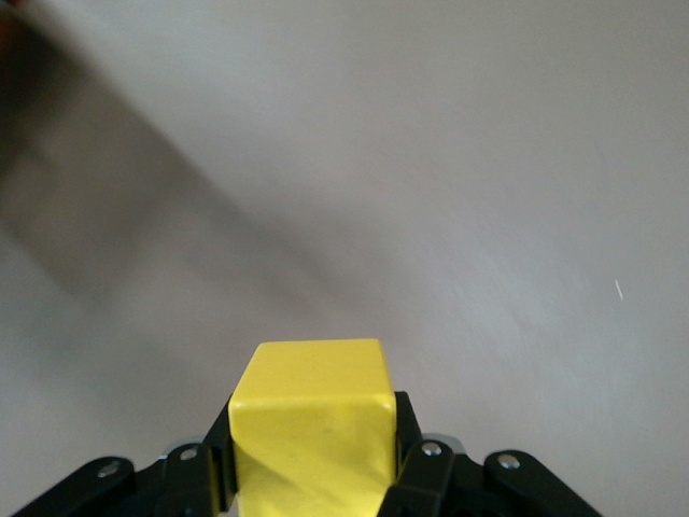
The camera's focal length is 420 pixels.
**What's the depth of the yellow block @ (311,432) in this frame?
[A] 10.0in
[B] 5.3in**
B

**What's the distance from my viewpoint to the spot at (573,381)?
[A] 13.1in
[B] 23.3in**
A

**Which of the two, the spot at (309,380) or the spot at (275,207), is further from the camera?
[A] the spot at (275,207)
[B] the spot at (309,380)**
A

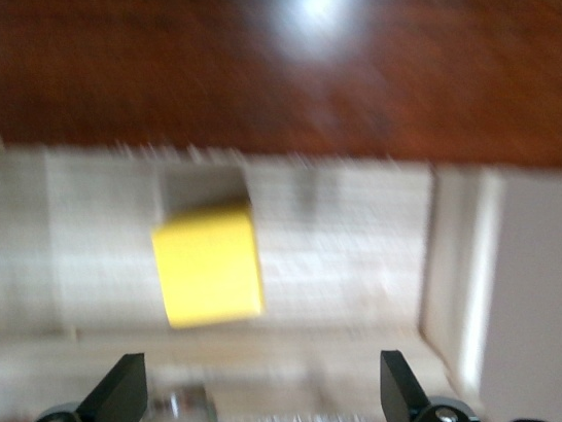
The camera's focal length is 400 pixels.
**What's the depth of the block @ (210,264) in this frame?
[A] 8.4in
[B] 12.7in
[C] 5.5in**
A

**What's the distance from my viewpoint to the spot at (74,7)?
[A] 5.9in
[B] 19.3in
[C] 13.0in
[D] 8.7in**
A

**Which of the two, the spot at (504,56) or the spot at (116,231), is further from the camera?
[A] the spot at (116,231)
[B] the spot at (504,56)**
A

